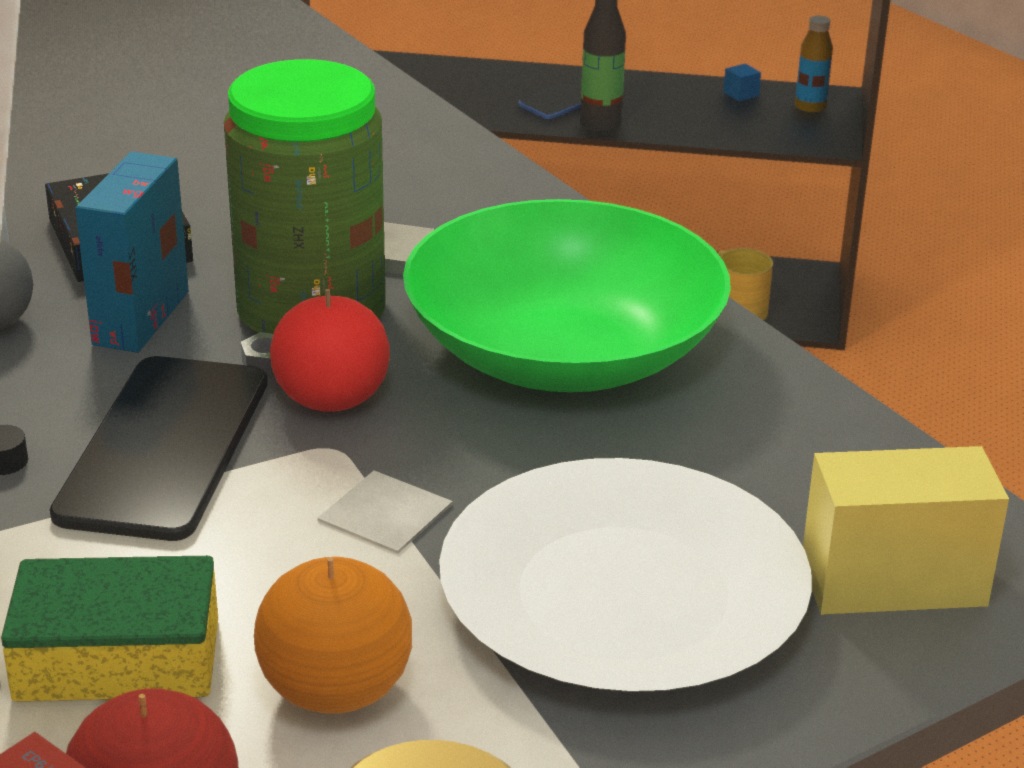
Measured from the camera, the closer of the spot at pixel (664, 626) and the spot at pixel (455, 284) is the spot at pixel (664, 626).
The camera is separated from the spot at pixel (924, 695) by 89 centimeters.
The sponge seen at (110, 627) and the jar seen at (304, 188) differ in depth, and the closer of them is the sponge.
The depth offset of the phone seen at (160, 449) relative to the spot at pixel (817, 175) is -234 centimeters.
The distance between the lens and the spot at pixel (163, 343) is 113 centimeters.
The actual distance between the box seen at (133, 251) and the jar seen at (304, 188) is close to 11 centimeters.
